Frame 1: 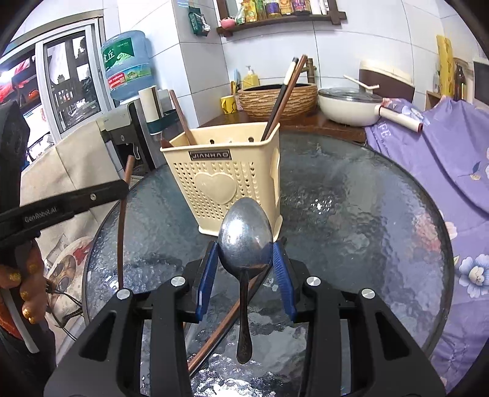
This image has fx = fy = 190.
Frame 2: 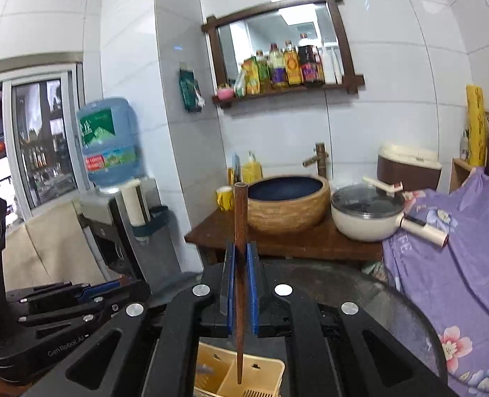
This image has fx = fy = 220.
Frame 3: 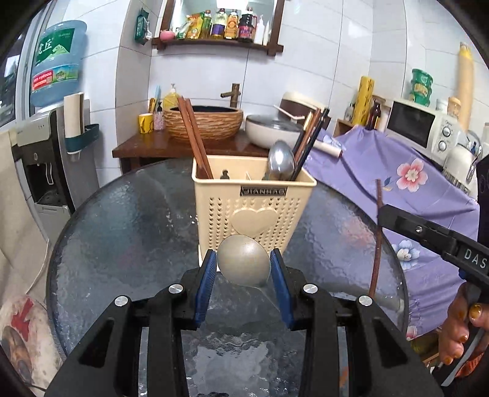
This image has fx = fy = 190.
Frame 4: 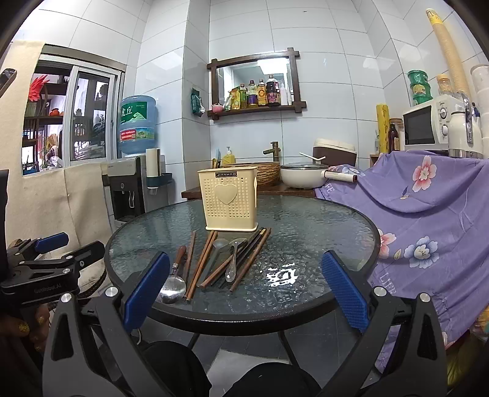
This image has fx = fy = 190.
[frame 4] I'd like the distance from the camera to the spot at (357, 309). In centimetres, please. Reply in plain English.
Estimated at 6.2cm.
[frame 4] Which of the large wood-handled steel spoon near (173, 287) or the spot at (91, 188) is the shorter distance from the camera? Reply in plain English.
That would be the large wood-handled steel spoon near (173, 287).
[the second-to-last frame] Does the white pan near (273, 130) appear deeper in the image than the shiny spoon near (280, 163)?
Yes
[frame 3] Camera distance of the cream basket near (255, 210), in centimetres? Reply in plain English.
It's 21.4cm away.
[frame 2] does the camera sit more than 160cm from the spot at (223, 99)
No
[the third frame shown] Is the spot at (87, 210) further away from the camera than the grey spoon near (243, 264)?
Yes
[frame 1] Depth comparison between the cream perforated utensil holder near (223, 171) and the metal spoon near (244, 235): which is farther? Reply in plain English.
The farther one is the cream perforated utensil holder.
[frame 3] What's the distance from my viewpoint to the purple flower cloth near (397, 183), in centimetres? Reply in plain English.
Roughly 60.7cm.
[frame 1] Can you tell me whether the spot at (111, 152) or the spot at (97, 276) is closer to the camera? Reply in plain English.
The closer one is the spot at (97, 276).
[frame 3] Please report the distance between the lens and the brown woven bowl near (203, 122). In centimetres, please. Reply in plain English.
Maybe 68.0cm.
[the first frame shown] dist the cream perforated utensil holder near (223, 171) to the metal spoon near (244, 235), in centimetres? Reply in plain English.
Just about 10.5cm.
